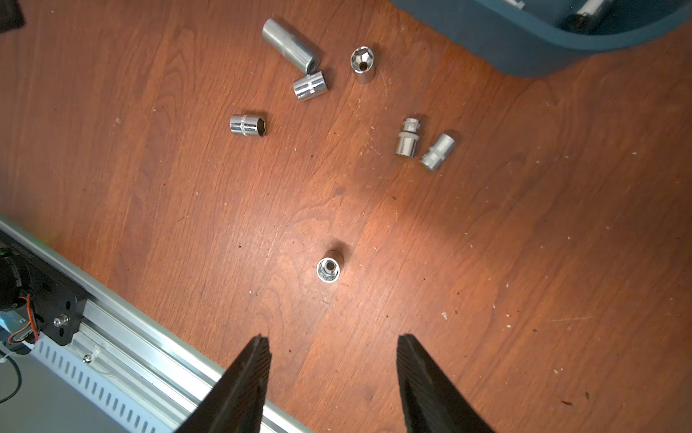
Along where the gripper points, the separation between its tips and the chrome socket at column 407, row 141 is 11.8 centimetres.
The chrome socket at column 407, row 141 is positioned to the gripper's right.
Aligning the fingers with the chrome socket at column 407, row 141, as seen in the wrist camera, takes a vertical move of 5.3 centimetres up.
